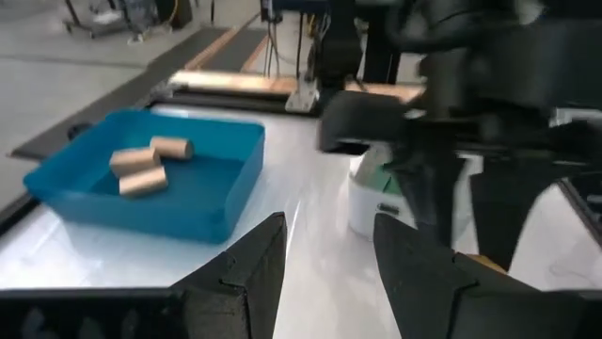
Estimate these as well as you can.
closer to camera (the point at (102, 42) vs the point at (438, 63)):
The point at (438, 63).
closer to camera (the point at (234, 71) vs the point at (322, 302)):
The point at (322, 302).
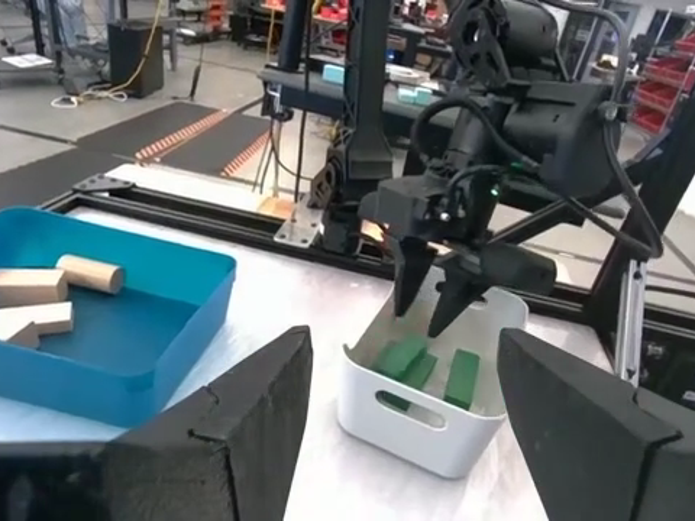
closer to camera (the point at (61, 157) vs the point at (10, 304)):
The point at (10, 304).
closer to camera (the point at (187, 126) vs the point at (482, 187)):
The point at (482, 187).
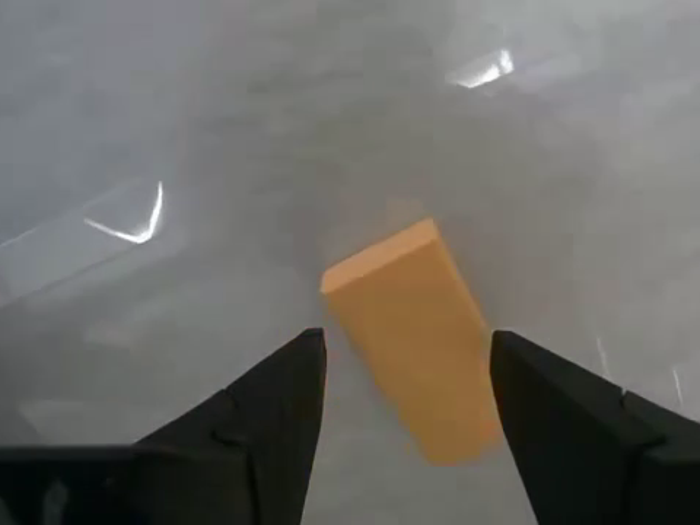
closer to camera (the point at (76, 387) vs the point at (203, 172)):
The point at (203, 172).
